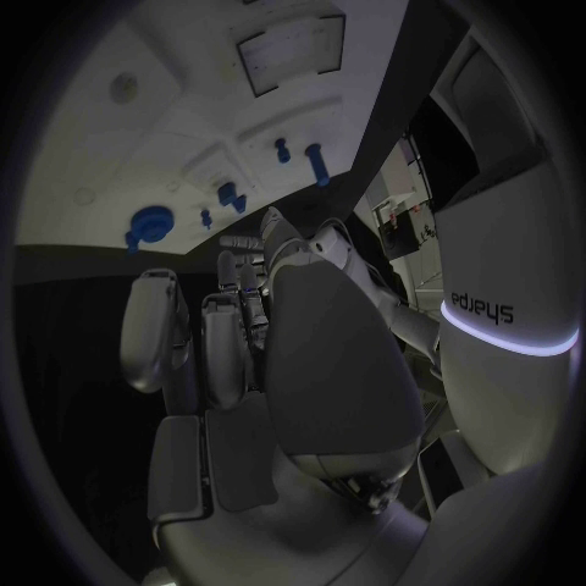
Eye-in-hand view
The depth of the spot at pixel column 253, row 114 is 11.2 cm.
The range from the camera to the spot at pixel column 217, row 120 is 10.3 cm.
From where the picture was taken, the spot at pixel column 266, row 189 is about 24.0 cm away.
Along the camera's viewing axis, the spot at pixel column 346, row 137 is 17.7 cm out.
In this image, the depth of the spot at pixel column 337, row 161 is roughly 22.9 cm.
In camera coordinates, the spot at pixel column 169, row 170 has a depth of 12.1 cm.
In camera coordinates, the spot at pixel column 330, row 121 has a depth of 13.8 cm.
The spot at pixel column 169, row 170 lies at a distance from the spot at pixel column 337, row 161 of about 23.9 cm.
